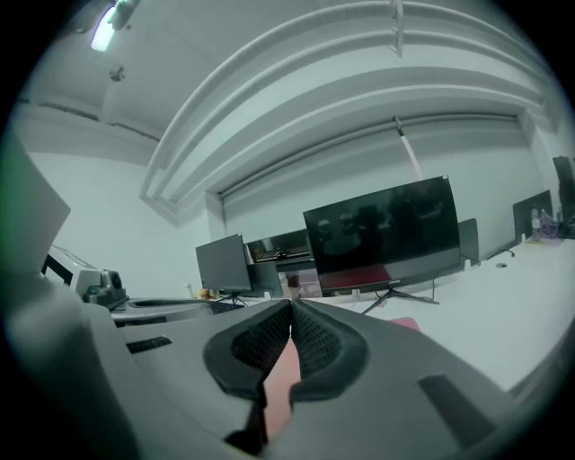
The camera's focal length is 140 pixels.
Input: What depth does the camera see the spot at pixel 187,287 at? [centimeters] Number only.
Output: 104.5
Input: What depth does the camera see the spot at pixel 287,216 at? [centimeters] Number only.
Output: 111.4
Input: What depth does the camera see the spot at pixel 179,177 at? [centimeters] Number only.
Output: 126.1
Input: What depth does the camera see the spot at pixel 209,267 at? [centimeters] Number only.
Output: 100.0
